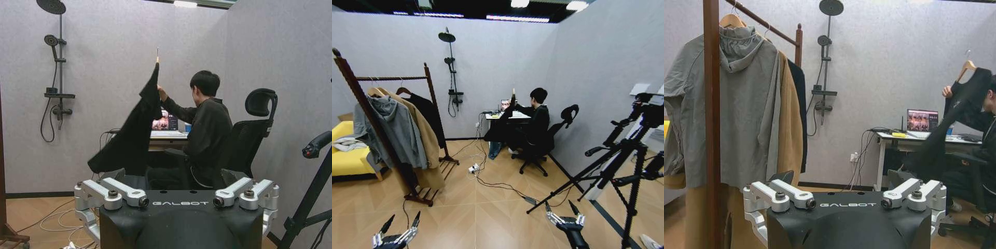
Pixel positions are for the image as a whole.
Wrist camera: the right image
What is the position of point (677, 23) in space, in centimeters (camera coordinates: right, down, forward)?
(-168.9, -114.5, 224.3)

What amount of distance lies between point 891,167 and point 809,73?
1.344 metres

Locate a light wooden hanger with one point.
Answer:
[968,66]

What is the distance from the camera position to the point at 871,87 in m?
2.317

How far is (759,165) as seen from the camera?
0.861m

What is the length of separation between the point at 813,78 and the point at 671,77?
1.606m

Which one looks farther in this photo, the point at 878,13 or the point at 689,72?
the point at 878,13

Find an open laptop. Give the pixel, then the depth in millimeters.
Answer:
[922,120], 2151 millimeters

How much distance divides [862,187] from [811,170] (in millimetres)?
633

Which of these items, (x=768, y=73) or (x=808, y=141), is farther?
(x=808, y=141)

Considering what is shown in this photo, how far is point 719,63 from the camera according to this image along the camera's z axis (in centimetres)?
79.5

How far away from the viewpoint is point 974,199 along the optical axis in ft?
4.491

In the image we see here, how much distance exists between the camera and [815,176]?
244.6 cm

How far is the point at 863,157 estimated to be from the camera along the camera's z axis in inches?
93.27

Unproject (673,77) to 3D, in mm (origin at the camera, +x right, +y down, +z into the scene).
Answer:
(-633, -200, 814)

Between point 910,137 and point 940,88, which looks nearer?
point 910,137

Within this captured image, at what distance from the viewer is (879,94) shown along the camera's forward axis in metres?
2.326

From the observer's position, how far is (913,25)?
223.5cm

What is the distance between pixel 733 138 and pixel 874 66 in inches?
72.20
